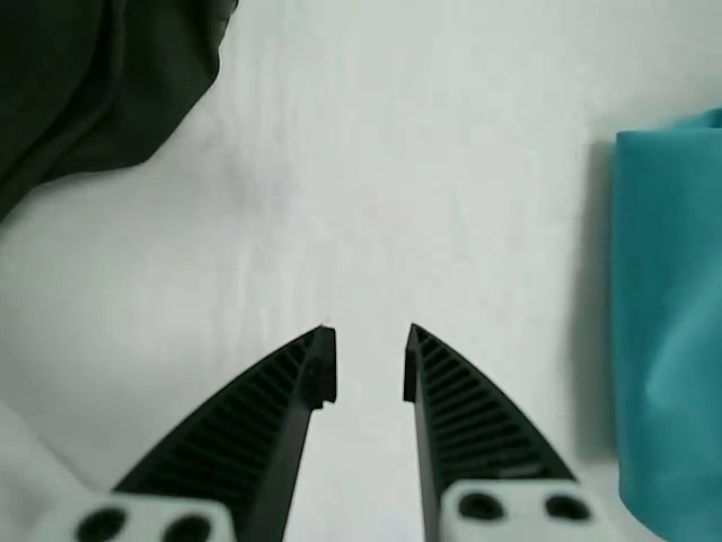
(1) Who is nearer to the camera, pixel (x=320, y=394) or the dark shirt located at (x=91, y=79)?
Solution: Pixel (x=320, y=394).
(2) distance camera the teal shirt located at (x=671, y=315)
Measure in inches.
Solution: Somewhere near 6.7 in.
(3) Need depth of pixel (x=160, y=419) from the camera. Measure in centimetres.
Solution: It's about 20.5 cm away.
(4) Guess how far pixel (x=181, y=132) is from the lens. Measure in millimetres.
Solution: 179 mm, roughly.
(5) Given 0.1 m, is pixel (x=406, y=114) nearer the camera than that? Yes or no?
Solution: no
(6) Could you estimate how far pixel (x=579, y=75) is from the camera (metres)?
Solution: 0.171 m from the camera.
